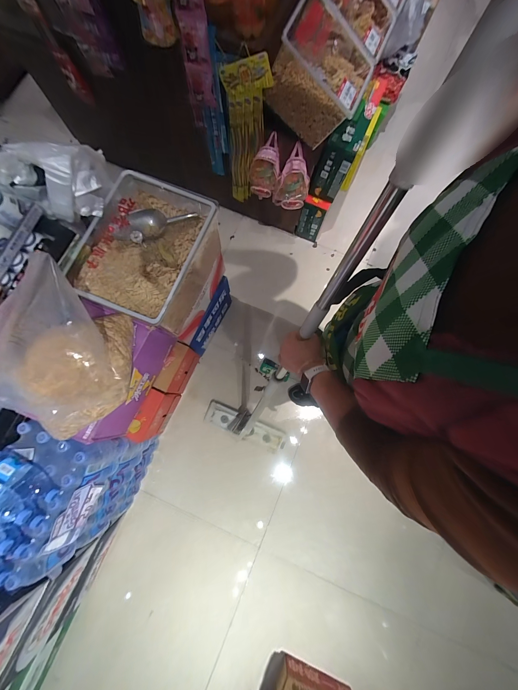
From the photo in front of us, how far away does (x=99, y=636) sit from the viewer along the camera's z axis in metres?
1.093

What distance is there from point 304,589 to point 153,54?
2244 millimetres

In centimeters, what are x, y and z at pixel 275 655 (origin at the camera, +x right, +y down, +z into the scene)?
(7.2, 136.0, 111.1)

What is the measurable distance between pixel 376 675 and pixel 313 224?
6.941ft

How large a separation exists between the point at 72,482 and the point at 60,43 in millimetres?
1665

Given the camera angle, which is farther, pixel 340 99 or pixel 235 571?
pixel 235 571

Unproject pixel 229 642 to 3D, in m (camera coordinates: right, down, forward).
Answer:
(-0.132, 1.324, 1.126)

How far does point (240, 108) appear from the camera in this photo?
93.7 centimetres

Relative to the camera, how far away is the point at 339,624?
1160mm

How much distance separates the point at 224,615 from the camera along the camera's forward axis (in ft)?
3.796

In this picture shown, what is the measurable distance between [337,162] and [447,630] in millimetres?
2111

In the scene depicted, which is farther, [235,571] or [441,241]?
[235,571]

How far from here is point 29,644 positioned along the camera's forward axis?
801mm

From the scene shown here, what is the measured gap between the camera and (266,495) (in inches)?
50.14

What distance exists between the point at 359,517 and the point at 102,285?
4.926 feet

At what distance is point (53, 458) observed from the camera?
2.350 feet

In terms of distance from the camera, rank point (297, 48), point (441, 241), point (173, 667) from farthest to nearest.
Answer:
point (173, 667)
point (297, 48)
point (441, 241)

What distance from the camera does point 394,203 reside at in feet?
0.979

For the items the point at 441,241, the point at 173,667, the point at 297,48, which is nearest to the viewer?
the point at 441,241

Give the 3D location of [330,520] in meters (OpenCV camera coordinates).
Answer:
(0.357, 0.875, 1.263)

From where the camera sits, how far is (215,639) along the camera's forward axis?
113.2cm

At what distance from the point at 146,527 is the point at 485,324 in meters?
1.503

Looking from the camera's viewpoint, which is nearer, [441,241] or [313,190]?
[441,241]
